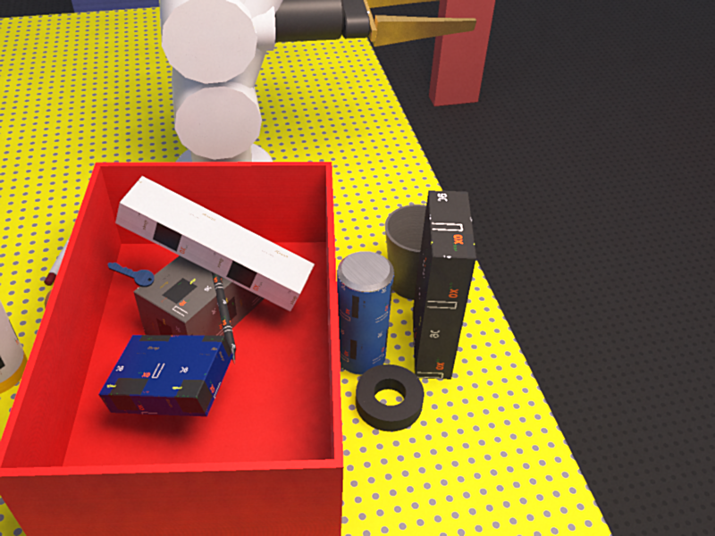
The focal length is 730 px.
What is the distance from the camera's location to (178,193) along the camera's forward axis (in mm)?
827

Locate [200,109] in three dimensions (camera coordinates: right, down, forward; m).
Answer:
(-0.176, -0.178, 0.816)

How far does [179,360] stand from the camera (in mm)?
661

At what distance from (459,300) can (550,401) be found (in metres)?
0.911

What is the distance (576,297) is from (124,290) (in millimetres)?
1173

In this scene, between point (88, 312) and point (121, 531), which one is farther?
point (88, 312)

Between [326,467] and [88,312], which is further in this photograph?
[88,312]

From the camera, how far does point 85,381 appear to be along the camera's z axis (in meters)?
0.734

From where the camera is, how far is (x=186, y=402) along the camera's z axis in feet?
2.069

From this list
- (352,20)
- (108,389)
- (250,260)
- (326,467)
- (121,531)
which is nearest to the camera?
(326,467)

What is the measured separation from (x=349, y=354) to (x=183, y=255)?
0.196 metres

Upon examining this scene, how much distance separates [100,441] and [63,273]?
6.37 inches

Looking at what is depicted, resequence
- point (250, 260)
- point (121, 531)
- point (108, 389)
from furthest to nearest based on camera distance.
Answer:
1. point (250, 260)
2. point (108, 389)
3. point (121, 531)

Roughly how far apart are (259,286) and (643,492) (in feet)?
3.173

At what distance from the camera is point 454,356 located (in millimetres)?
727

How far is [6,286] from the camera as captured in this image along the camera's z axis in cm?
82.7

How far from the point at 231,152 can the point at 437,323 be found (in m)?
0.343

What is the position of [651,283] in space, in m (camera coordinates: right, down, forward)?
(0.706, 0.037, 1.743)

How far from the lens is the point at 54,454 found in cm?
64.6

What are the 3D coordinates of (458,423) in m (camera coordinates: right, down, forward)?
(0.100, 0.154, 0.717)

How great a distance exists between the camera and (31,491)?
54.9cm

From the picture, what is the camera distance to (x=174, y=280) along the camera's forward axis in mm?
745
